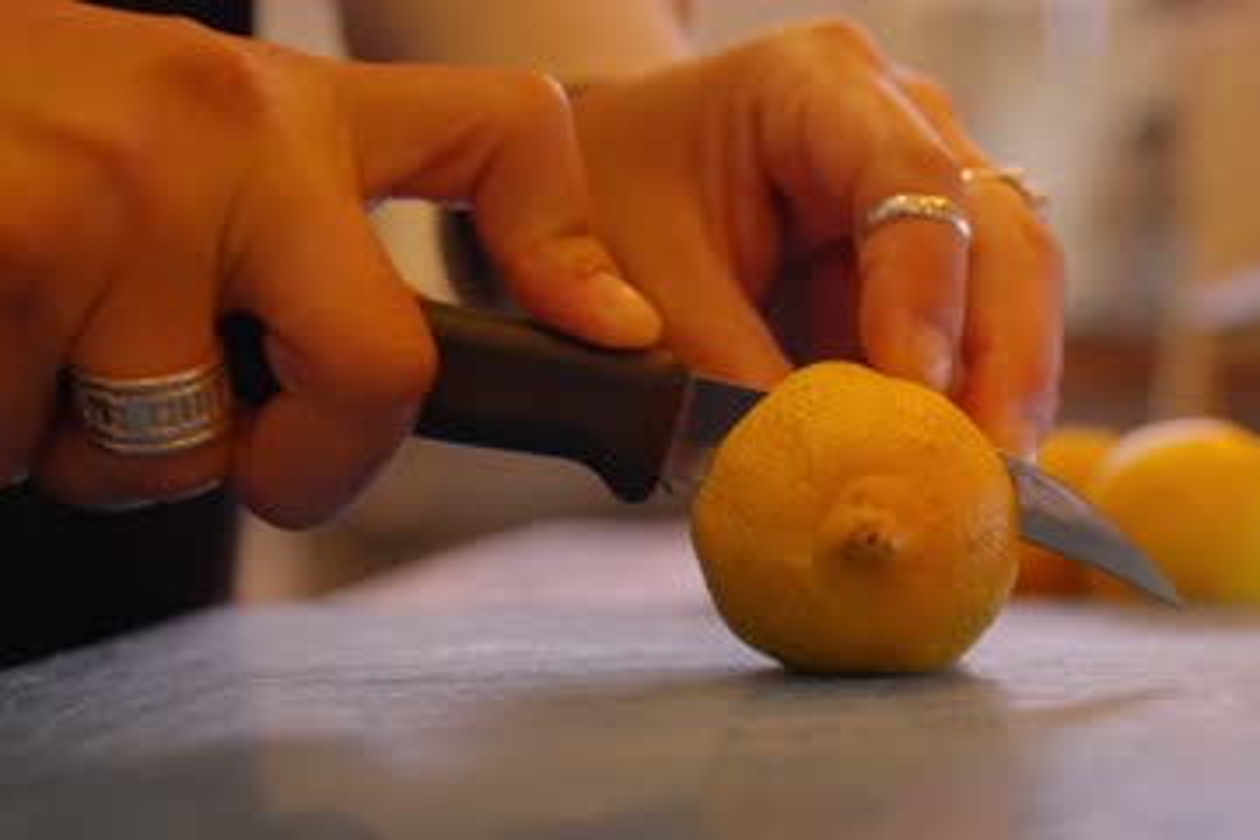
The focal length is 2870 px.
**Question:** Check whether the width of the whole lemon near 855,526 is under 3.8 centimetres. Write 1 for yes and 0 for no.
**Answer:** 0

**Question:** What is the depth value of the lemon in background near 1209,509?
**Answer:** 72 centimetres or so.

